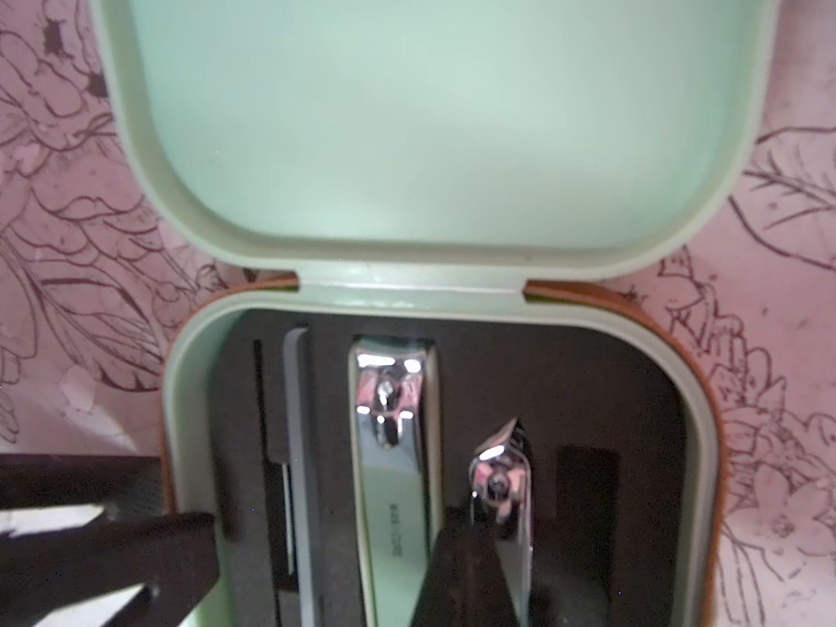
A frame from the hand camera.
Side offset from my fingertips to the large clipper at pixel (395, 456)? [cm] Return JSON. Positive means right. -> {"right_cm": -1.4}
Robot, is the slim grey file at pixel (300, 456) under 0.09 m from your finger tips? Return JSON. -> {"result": true}
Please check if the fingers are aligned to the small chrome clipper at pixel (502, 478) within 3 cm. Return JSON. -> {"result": true}
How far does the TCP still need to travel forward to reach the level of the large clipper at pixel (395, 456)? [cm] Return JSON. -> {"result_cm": 0.6}
